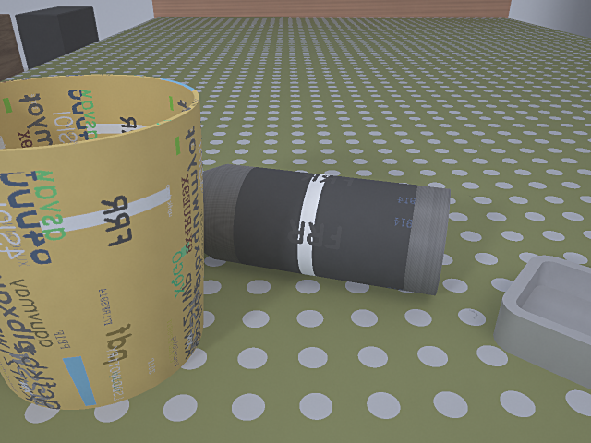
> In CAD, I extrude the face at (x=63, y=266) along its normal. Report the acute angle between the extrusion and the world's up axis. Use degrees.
86 deg
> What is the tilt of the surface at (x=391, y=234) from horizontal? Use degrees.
61 deg
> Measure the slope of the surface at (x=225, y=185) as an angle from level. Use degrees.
30 deg
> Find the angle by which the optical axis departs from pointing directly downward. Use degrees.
62 deg
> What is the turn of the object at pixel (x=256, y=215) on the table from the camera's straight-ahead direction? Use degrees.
74 deg
